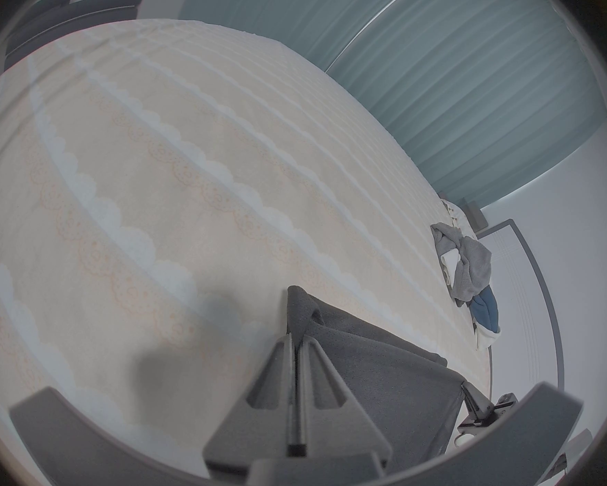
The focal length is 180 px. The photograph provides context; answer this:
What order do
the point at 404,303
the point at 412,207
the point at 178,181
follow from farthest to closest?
the point at 412,207
the point at 404,303
the point at 178,181

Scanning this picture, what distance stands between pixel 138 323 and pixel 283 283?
8.6cm

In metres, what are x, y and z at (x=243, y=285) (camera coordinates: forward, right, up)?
(0.100, -0.035, -0.025)

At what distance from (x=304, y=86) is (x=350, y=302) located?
0.496 metres

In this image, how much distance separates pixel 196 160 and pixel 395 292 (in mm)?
239

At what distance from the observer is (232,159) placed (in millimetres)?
133

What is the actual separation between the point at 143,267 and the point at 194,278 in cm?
2.8

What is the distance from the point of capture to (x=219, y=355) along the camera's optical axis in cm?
7.6

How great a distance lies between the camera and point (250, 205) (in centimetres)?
12.5

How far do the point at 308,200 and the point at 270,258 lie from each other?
0.244ft

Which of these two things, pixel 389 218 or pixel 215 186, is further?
pixel 389 218

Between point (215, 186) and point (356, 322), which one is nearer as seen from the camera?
point (215, 186)

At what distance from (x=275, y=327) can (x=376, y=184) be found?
29.3 centimetres

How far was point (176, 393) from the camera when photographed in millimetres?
55

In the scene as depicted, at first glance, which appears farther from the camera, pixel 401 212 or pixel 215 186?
pixel 401 212

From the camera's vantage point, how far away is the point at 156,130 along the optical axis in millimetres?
99

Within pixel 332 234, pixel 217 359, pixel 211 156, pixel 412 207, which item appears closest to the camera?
pixel 217 359

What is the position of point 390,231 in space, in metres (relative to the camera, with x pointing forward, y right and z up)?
(0.252, 0.129, 0.018)

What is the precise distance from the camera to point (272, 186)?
0.146m

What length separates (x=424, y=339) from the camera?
0.202 metres

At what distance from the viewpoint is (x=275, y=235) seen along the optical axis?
0.420ft

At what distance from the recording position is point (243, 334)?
3.45 inches

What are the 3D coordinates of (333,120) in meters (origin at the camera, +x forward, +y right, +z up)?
(0.335, 0.065, 0.260)
